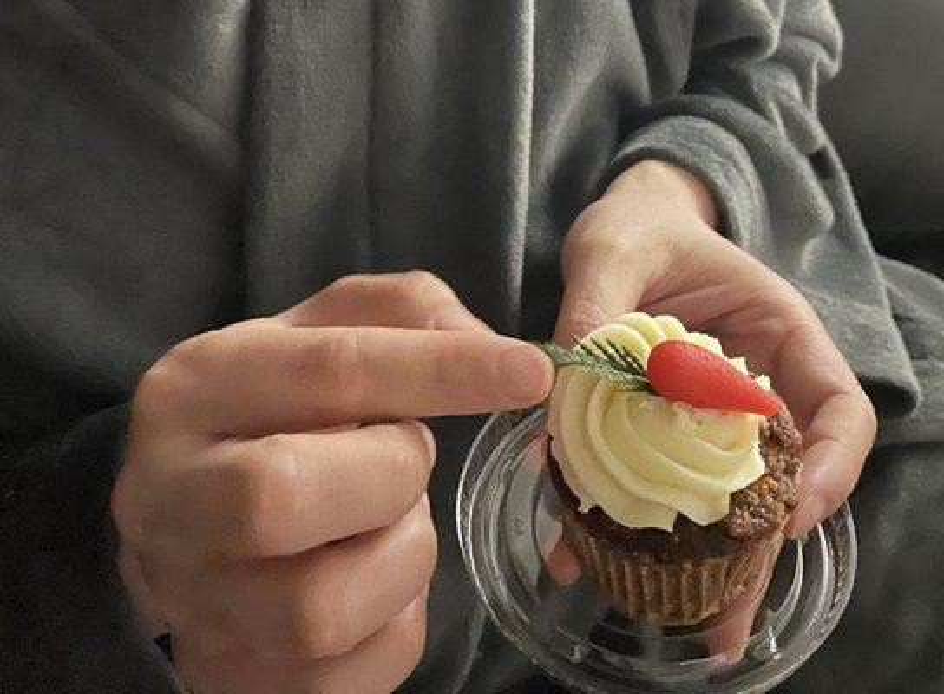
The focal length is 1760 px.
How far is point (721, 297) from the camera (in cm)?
44.3
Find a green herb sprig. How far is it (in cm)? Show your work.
Pixel: (601, 361)
Edge pixels: (531, 342), (648, 379)
Apparent size = √((648 - 531)² + (379 - 342)²) = 123 px
Physical size ≈ 2.7 cm
Depth = focal length × physical size / apparent size = 1760 × 2.7 / 123 = 38.6 cm
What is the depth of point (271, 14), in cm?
39.3
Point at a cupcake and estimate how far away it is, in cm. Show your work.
Pixel: (670, 469)
Edge pixels: (632, 313), (705, 618)
Apparent size = √((705 - 632)² + (618 - 313)²) = 314 px
Physical size ≈ 7.2 cm
Depth = focal length × physical size / apparent size = 1760 × 7.2 / 314 = 40.4 cm
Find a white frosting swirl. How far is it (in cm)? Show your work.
Pixel: (649, 439)
Edge pixels: (557, 379), (733, 491)
Apparent size = √((733 - 557)² + (491 - 379)²) = 209 px
Physical size ≈ 4.8 cm
Depth = focal length × physical size / apparent size = 1760 × 4.8 / 209 = 40.4 cm
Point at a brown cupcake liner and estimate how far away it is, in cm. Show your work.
Pixel: (670, 578)
Edge pixels: (583, 568), (764, 583)
Apparent size = √((764 - 583)² + (583 - 568)²) = 182 px
Physical size ≈ 4.3 cm
Depth = focal length × physical size / apparent size = 1760 × 4.3 / 182 = 41.6 cm
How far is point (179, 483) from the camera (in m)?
0.344
